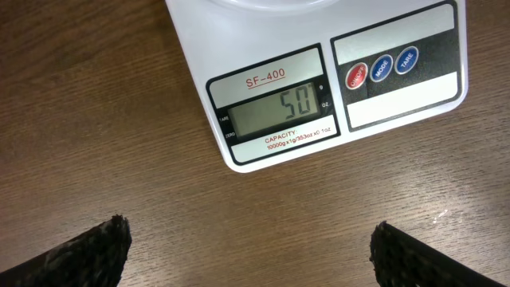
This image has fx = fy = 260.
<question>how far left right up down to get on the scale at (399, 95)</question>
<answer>right 3.4 inches / up 1.2 inches</answer>
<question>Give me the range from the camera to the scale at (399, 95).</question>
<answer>6.0 inches</answer>
